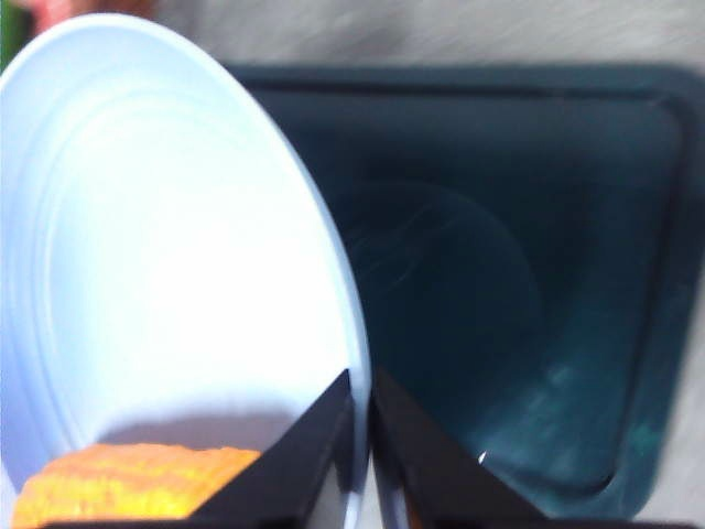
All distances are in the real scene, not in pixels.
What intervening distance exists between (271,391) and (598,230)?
0.129m

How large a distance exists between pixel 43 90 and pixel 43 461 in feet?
0.463

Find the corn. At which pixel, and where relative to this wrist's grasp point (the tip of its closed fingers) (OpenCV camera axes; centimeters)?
(131, 482), offset (-6.5, 3.2, 1.7)

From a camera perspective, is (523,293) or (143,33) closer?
(143,33)

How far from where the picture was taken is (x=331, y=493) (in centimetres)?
8.3

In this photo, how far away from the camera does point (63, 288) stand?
0.657 feet

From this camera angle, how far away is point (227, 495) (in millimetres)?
70

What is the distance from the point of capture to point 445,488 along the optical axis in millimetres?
71

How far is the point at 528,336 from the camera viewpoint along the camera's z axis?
191 millimetres

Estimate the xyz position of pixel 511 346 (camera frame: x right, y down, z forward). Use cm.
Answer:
(5.9, 3.3, 19.4)

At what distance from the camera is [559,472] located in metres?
0.182

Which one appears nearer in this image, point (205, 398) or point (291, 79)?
point (205, 398)

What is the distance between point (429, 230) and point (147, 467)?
136 mm

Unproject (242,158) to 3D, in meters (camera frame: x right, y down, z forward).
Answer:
(-0.033, -0.030, 0.140)

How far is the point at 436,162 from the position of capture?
0.214m

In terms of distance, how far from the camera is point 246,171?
0.460ft

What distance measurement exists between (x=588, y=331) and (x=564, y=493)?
59 mm

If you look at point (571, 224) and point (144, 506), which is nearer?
point (144, 506)
